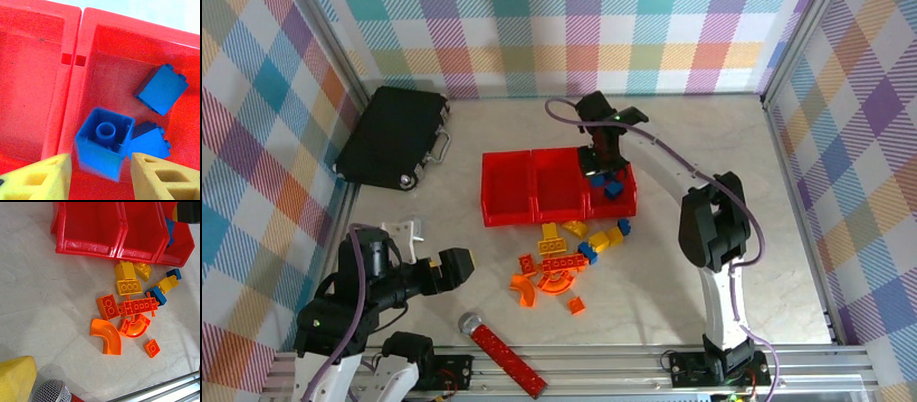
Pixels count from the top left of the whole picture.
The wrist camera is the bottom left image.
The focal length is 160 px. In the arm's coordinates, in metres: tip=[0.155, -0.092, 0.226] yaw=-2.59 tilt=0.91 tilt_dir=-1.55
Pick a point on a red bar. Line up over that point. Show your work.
Red bar: pixel (51, 391)
Spot straight below the gripper: (45, 356)
Gap right in the image ≈ 0.004 m
Gap up in the image ≈ -0.045 m
Image right, in the arm's axes = (cos(yaw), sin(yaw)) = (cos(-2.59), sin(-2.59)) = (-0.852, -0.524)
Image up, in the arm's axes = (-sin(yaw), cos(yaw)) = (0.524, -0.852)
Move = gap right × image right + gap up × image up = 0.004 × (-0.852, -0.524) + (-0.045) × (0.524, -0.852) = (-0.027, 0.036) m
Target = tip + move = (0.155, -0.092) + (-0.027, 0.036) = (0.128, -0.056) m
Length of the move = √((-0.027)² + 0.036²) = 0.045 m
Lined up before the move (within 0.02 m)? 0.045 ≥ 0.02, so no
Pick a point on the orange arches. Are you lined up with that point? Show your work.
Orange arches: pixel (107, 336)
Spot straight below the gripper: (45, 356)
Gap right in the image ≈ 0.106 m
Gap up in the image ≈ 0.037 m
Image right, in the arm's axes = (cos(yaw), sin(yaw)) = (cos(-2.59), sin(-2.59)) = (-0.852, -0.524)
Image up, in the arm's axes = (-sin(yaw), cos(yaw)) = (0.524, -0.852)
Move = gap right × image right + gap up × image up = 0.106 × (-0.852, -0.524) + 0.037 × (0.524, -0.852) = (-0.071, -0.087) m
Target = tip + move = (0.155, -0.092) + (-0.071, -0.087) = (0.084, -0.179) m
Length of the move = √((-0.071)² + (-0.087)²) = 0.112 m
Lined up (within 0.02 m)? 0.112 ≥ 0.02, so no
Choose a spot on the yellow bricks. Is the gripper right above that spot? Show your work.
Yellow bricks: pixel (129, 286)
Spot straight below the gripper: (45, 356)
Gap right in the image ≈ 0.157 m
Gap up in the image ≈ 0.148 m
Image right, in the arm's axes = (cos(yaw), sin(yaw)) = (cos(-2.59), sin(-2.59)) = (-0.852, -0.524)
Image up, in the arm's axes = (-sin(yaw), cos(yaw)) = (0.524, -0.852)
Move = gap right × image right + gap up × image up = 0.157 × (-0.852, -0.524) + 0.148 × (0.524, -0.852) = (-0.056, -0.208) m
Target = tip + move = (0.155, -0.092) + (-0.056, -0.208) = (0.099, -0.300) m
Length of the move = √((-0.056)² + (-0.208)²) = 0.215 m
Lined up (within 0.02 m)? 0.215 ≥ 0.02, so no
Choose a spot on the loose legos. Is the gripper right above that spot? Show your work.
Loose legos: pixel (131, 304)
Spot straight below the gripper: (45, 356)
Gap right in the image ≈ 0.161 m
Gap up in the image ≈ 0.107 m
Image right, in the arm's axes = (cos(yaw), sin(yaw)) = (cos(-2.59), sin(-2.59)) = (-0.852, -0.524)
Image up, in the arm's axes = (-sin(yaw), cos(yaw)) = (0.524, -0.852)
Move = gap right × image right + gap up × image up = 0.161 × (-0.852, -0.524) + 0.107 × (0.524, -0.852) = (-0.081, -0.176) m
Target = tip + move = (0.155, -0.092) + (-0.081, -0.176) = (0.074, -0.268) m
Length of the move = √((-0.081)² + (-0.176)²) = 0.194 m
Lined up (within 0.02 m)? 0.194 ≥ 0.02, so no
